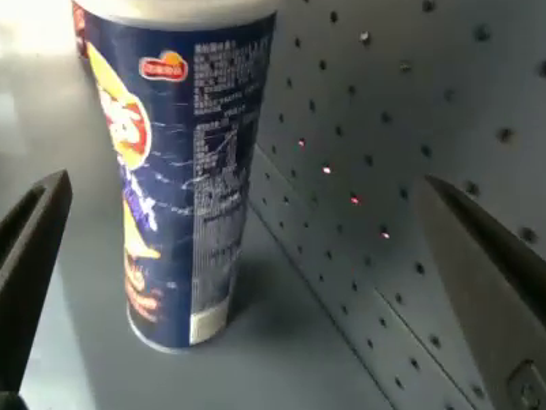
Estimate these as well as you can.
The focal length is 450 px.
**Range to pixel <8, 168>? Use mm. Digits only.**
353

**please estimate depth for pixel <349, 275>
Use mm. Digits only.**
276

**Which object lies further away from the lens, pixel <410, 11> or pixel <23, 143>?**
pixel <23, 143>

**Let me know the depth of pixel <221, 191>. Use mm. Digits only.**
175

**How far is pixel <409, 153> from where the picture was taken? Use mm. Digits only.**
206

